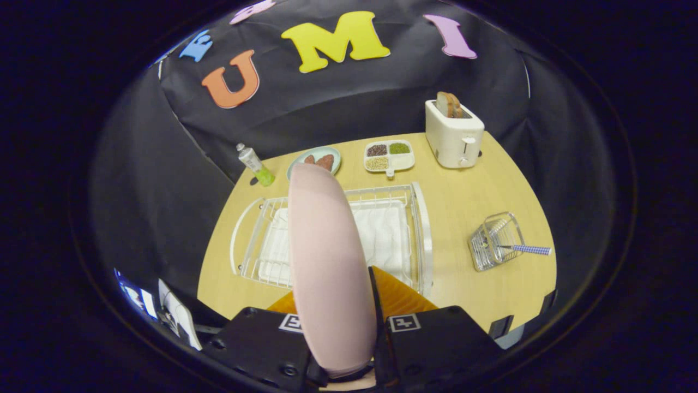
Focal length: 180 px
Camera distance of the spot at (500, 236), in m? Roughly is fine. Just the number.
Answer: 0.25
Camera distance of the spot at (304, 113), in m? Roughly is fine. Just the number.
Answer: 0.60
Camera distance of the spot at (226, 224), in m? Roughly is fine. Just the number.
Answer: 0.59
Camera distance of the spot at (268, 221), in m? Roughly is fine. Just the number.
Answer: 0.51
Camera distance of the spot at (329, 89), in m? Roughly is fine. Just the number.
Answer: 0.51
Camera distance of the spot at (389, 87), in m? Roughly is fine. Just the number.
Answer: 0.50
